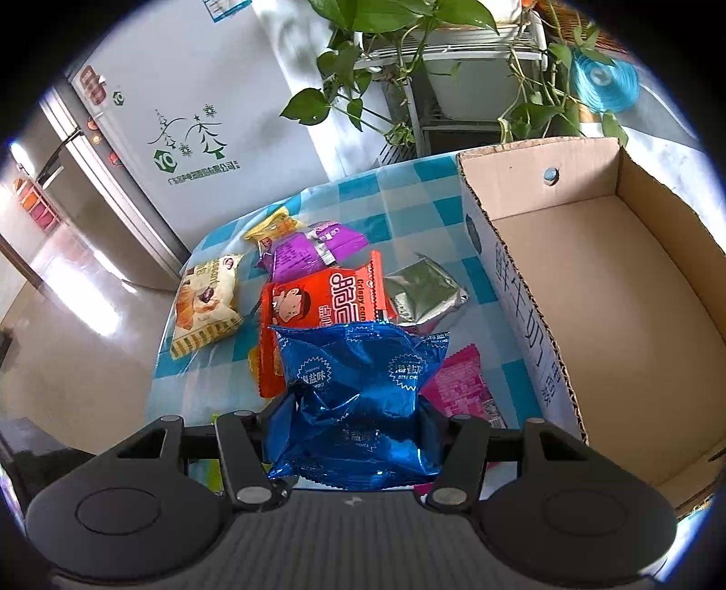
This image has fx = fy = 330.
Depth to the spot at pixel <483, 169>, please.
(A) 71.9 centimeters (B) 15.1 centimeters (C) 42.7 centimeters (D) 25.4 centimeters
D

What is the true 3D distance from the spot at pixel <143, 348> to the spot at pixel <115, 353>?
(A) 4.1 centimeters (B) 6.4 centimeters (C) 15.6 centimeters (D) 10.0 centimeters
C

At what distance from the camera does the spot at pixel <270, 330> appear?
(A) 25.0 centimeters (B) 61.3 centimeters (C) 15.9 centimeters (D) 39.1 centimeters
A

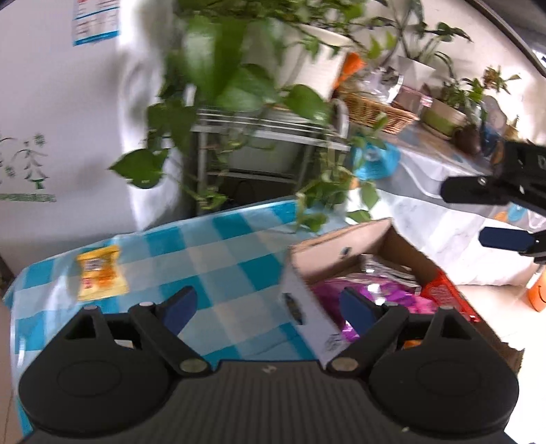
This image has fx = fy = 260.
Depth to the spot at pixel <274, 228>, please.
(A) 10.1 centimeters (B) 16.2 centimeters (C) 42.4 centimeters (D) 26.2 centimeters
C

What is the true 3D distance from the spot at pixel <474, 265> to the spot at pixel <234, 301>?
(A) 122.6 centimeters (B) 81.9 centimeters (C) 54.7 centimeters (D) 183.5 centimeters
B

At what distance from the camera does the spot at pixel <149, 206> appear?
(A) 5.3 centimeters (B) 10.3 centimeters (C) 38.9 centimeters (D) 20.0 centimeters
C

